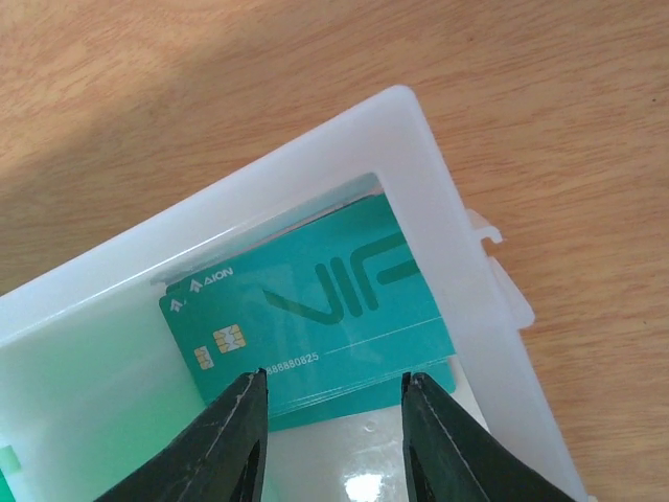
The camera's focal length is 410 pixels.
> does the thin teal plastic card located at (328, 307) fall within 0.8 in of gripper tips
No
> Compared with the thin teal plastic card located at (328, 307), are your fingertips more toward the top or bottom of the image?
Bottom
